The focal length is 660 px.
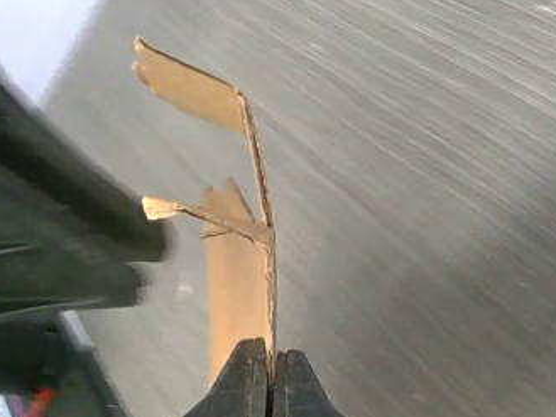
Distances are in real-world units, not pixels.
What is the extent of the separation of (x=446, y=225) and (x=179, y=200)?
21.9 cm

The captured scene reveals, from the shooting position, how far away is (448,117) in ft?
1.212

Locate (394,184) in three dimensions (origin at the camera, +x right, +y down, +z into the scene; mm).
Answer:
(66, -13, 380)

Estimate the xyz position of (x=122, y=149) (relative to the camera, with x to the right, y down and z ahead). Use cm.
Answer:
(-13.0, -4.9, 56.5)

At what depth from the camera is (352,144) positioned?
0.407m

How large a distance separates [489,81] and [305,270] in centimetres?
14.9

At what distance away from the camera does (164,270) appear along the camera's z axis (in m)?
0.489

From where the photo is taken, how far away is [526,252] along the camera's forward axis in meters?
0.319

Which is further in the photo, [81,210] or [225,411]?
[81,210]

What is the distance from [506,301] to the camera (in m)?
0.318

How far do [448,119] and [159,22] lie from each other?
0.997 ft

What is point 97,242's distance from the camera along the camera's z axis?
0.691 ft

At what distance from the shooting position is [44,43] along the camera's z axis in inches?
28.28

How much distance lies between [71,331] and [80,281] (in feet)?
1.151

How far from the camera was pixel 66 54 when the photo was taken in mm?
669

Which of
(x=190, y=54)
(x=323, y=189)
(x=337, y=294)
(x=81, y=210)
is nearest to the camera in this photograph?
(x=81, y=210)

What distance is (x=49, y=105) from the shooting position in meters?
0.666

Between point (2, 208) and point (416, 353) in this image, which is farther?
point (416, 353)

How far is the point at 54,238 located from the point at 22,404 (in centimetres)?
40.2

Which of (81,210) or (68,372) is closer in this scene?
(81,210)

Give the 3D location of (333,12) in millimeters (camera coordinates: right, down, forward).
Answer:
(37, -127, 449)

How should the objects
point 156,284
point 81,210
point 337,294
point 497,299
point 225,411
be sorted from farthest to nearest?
point 156,284
point 337,294
point 497,299
point 81,210
point 225,411

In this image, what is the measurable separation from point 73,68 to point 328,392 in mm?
436
